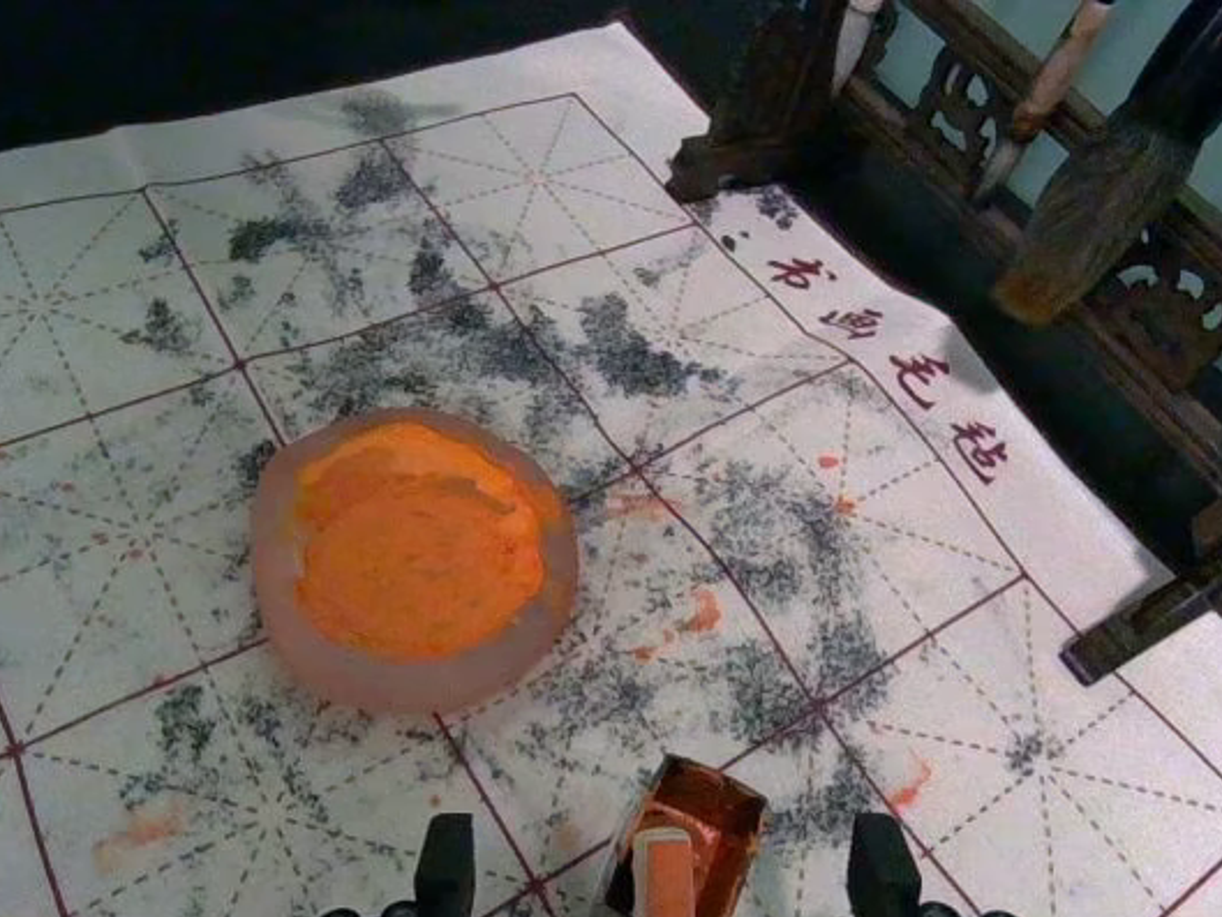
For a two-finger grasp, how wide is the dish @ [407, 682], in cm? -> 9.2 centimeters.
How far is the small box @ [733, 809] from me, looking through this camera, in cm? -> 21.4 centimeters.
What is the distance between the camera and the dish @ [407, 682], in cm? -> 24.7 centimeters.
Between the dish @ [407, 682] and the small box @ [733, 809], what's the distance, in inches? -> 3.7 inches.
